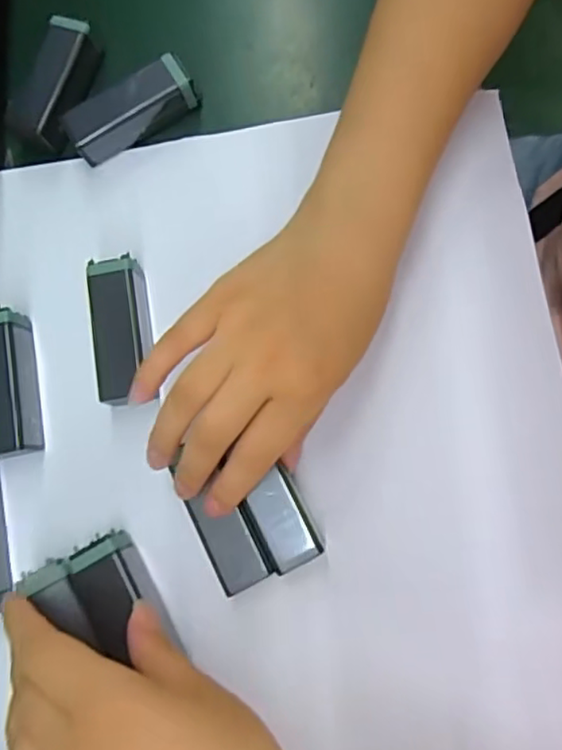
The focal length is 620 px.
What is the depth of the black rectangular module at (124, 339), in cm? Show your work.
Opposite edges: (111, 259), (126, 403)
True size ~ 7.9 cm
Size in pixels = sqrt((126 - 111)**2 + (403 - 259)**2) = 145 px
Depth = focal length * true size / size in pixels = 620 * 7.9 / 145 = 33.8 cm
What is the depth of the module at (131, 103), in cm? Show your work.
Opposite edges: (71, 144), (189, 77)
True size ~ 7.9 cm
Size in pixels = sqrt((189 - 71)**2 + (144 - 77)**2) = 136 px
Depth = focal length * true size / size in pixels = 620 * 7.9 / 136 = 36.0 cm
